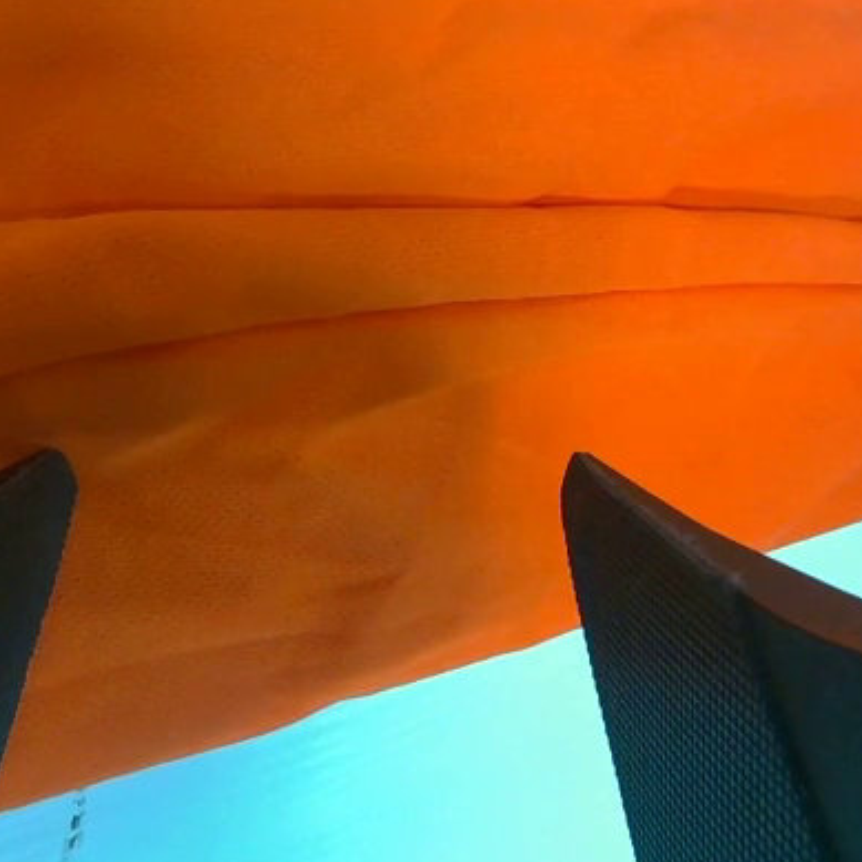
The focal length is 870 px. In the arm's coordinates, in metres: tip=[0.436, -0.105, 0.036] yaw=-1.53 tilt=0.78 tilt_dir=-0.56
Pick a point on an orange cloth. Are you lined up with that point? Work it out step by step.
Orange cloth: at (324, 185)
Going straight down, the gripper lands at: (272, 441)
Error right in the image ≈ 0.009 m
Error up in the image ≈ 0.048 m
Image right, in the arm's axes = (cos(yaw), sin(yaw)) = (cos(-1.53), sin(-1.53)) = (0.041, -0.999)
Image up, in the arm's axes = (-sin(yaw), cos(yaw)) = (0.999, 0.041)
Move = error right × image right + error up × image up = 0.009 × (0.041, -0.999) + 0.048 × (0.999, 0.041) = (0.048, -0.007) m
New position = tip + move = (0.436, -0.105) + (0.048, -0.007) = (0.484, -0.112) m
Length of the move = √(0.048² + (-0.007)²) = 0.049 m
Lined up (within 0.02 m)? 0.049 ≥ 0.02, so no
